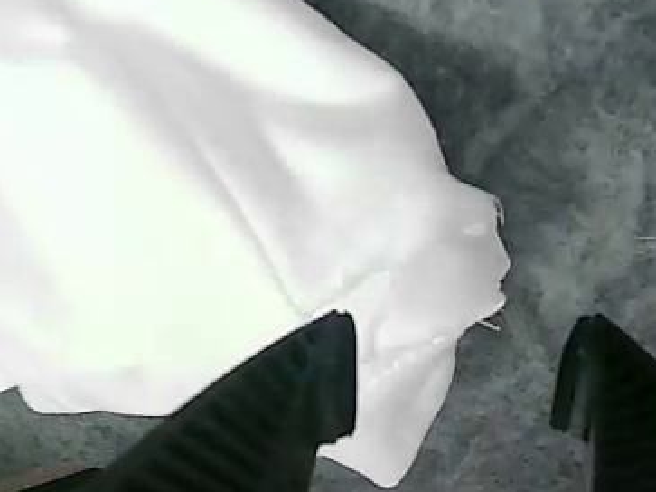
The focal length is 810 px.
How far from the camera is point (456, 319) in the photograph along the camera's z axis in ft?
0.591

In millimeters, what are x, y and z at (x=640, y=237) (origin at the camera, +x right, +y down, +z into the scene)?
(67, -2, 170)

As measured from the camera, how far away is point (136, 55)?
16.5cm

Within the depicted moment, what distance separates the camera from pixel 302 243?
0.181 metres

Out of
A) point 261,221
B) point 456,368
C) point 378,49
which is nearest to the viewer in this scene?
point 378,49

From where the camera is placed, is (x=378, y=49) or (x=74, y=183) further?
(x=74, y=183)

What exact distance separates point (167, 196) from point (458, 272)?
6.6 centimetres

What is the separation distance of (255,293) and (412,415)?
0.160ft

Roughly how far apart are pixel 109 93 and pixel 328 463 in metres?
0.124

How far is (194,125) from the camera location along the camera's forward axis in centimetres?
17.1

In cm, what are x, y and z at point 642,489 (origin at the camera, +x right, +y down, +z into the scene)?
(3.5, 2.7, 8.9)

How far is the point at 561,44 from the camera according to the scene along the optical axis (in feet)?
0.481

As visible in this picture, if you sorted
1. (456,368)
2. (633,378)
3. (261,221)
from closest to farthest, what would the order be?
(633,378) < (261,221) < (456,368)

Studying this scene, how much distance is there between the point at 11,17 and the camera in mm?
165

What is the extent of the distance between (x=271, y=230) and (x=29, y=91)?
2.23 inches

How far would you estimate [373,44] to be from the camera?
155mm

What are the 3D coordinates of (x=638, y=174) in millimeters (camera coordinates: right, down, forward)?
(63, -14, 160)

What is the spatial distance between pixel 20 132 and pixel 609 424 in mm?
137

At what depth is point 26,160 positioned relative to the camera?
7.34 inches

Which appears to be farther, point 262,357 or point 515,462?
point 515,462

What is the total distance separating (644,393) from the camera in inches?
4.17

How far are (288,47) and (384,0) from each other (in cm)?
2.0

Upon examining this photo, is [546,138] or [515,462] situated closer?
[546,138]
